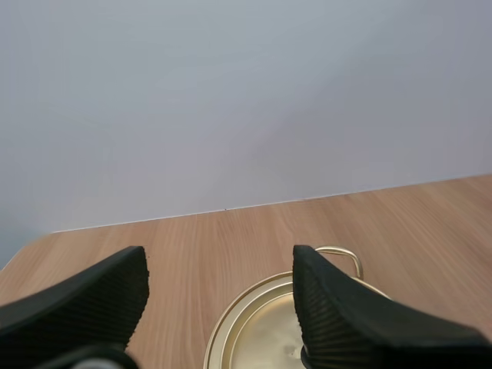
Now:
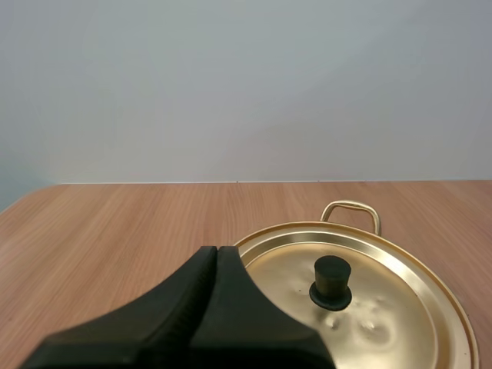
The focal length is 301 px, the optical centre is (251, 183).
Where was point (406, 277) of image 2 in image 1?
hidden
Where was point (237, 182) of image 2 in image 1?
[225, 210]
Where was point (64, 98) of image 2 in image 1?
[43, 154]
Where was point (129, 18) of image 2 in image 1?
[97, 72]
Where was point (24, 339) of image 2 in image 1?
out of view
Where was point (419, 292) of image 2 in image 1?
hidden
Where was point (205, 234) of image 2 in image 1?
[201, 275]
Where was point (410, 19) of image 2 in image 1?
[374, 41]
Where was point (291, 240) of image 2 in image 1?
[280, 292]
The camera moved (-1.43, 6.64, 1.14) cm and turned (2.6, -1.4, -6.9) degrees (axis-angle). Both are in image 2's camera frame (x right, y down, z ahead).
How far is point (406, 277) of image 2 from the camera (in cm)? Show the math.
Match in image 1: hidden, so can't triangulate
Estimated depth ~ 22.2 cm
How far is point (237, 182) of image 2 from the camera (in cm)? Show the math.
Match in image 1: (225, 210)
Lens distortion: small
Corrected for the turn = (225, 210) rotated by (-2.6, 1.4, 6.9) degrees = (228, 221)
Shift in y = 221 - 182 = 39 px
Pixels from centre = 221 - 183 = 38 px
Depth = (focal length * move down - pixels from centre * move ahead) / shift = (301 * 6.64 - 38 * 1.14) / 39 = (1998.64 - 43.32) / 39 = 1955.32 / 39 = 50.1 cm
